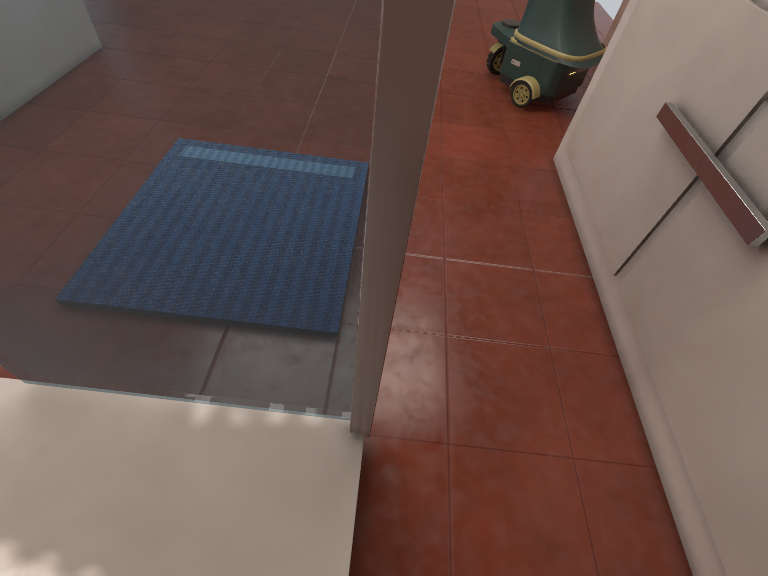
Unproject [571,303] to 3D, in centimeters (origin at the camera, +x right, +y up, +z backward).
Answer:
(58.7, -4.9, -124.0)

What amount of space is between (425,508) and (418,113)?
32.05 inches

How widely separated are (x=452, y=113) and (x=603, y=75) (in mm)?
706

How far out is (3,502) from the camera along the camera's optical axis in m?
0.695

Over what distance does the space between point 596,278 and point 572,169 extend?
0.512 metres

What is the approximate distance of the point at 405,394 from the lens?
0.998 meters

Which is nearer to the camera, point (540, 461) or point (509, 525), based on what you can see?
point (509, 525)

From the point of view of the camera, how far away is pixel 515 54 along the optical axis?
6.460ft

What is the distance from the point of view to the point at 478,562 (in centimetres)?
78.9

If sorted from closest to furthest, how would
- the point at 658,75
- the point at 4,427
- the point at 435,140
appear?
the point at 4,427, the point at 658,75, the point at 435,140

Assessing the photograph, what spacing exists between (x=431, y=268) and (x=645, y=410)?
687 mm

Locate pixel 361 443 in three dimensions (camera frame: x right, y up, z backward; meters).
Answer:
(-0.046, -0.320, -0.815)

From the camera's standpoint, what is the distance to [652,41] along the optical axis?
113.8 centimetres

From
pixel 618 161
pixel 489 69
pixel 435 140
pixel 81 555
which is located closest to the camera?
pixel 81 555

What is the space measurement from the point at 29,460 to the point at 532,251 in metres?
1.409

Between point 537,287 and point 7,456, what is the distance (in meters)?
1.345

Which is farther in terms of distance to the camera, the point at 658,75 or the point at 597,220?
the point at 597,220

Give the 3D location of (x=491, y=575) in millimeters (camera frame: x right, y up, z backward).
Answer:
(211, -565, -778)

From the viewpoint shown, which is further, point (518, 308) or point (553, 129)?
point (553, 129)

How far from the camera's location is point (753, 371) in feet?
2.375

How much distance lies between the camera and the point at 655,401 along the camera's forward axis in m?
0.970

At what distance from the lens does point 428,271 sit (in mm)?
1268

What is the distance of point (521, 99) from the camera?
200.8 cm
